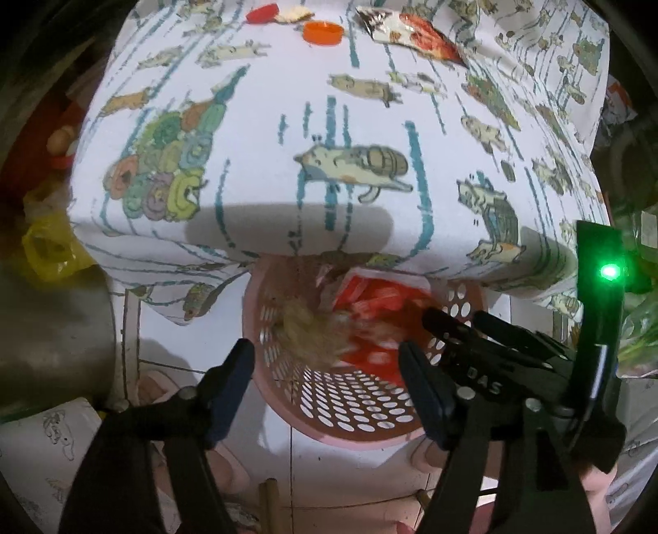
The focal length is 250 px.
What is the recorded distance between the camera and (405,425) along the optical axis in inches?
8.37

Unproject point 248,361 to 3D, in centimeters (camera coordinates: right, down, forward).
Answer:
(-3.3, 3.6, 9.9)

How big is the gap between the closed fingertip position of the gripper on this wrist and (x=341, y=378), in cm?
27.2

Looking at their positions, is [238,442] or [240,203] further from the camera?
[238,442]

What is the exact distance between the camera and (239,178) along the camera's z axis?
0.312ft

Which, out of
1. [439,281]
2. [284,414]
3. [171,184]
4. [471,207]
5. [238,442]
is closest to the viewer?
[171,184]

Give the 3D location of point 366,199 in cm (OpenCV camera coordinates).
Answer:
(1.6, -3.2, 10.2)

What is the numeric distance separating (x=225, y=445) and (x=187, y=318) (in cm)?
26.0

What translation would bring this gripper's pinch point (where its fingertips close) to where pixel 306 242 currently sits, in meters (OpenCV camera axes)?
(-0.009, -0.050, -0.016)

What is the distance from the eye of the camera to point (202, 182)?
9.3cm

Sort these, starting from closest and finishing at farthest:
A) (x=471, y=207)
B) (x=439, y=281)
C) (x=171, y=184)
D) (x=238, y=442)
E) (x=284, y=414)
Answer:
(x=171, y=184)
(x=471, y=207)
(x=284, y=414)
(x=439, y=281)
(x=238, y=442)

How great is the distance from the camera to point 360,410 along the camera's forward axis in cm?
25.8

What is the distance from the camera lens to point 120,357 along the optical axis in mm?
308

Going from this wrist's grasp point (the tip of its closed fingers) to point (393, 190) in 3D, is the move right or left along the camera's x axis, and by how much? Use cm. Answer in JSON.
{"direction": "right", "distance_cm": 3.0}

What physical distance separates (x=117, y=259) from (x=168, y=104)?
10.5 centimetres

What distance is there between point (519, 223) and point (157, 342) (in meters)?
0.518

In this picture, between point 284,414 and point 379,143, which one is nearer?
point 379,143

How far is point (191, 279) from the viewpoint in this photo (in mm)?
242

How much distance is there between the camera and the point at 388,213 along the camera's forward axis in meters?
0.103

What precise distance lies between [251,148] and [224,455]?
1.529 feet

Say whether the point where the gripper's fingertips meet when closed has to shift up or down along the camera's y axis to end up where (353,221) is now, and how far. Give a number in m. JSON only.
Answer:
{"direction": "up", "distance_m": 0.057}

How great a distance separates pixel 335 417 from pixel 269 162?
239 mm

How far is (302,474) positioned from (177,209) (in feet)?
1.602

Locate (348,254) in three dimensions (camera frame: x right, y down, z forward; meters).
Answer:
(0.011, -0.011, 0.127)

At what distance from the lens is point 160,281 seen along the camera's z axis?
0.196 meters

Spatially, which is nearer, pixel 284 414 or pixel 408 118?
pixel 408 118

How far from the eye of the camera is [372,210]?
0.102m
